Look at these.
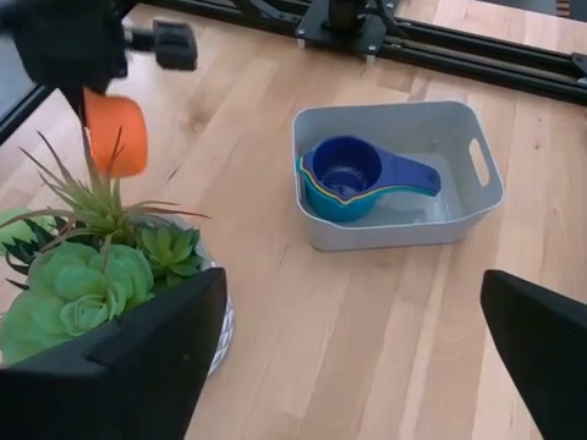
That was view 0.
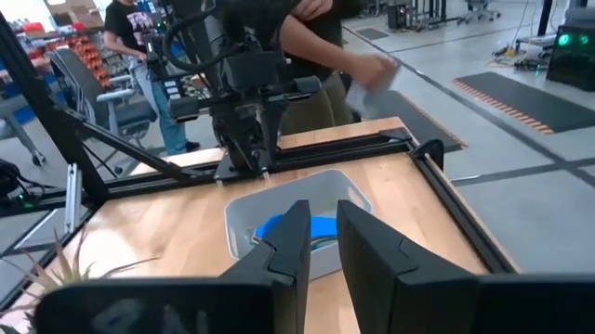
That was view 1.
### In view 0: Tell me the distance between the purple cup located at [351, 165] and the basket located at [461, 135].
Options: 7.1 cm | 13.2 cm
13.2 cm

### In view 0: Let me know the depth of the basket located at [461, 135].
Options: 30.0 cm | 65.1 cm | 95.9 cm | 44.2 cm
44.2 cm

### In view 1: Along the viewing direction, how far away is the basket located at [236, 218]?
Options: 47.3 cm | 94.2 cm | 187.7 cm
47.3 cm

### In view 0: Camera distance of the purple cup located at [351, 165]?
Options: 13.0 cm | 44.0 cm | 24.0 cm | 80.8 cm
44.0 cm

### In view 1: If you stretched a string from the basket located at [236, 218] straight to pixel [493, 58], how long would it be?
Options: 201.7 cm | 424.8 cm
424.8 cm

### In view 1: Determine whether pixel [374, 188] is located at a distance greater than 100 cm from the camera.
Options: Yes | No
No

